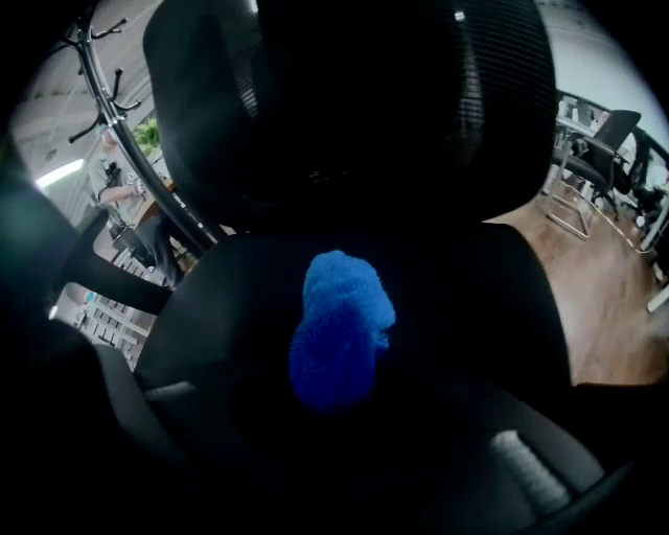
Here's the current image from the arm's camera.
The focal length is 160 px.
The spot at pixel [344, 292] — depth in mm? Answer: 89 mm.
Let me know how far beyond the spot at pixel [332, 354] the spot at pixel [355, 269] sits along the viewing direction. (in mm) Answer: 27 mm.
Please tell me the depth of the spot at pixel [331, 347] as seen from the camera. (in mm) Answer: 72 mm.
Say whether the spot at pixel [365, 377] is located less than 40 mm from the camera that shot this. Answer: No.
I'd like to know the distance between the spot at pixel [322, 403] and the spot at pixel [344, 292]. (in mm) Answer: 61 mm.
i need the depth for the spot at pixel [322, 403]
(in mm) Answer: 64 mm.
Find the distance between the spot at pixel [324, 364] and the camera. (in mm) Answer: 69 mm.
